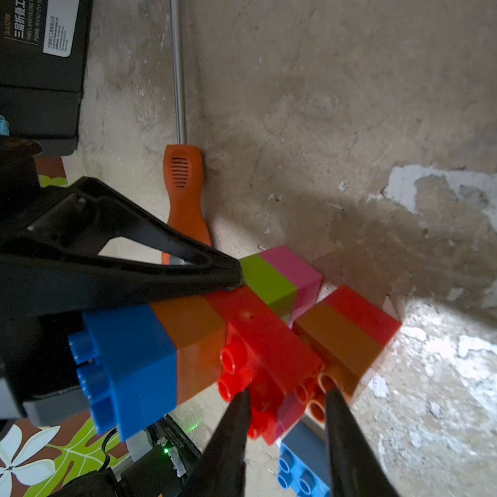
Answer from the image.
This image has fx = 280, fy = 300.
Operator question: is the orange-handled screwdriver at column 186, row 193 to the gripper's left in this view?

Yes.

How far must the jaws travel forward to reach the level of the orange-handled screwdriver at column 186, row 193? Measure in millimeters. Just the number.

114

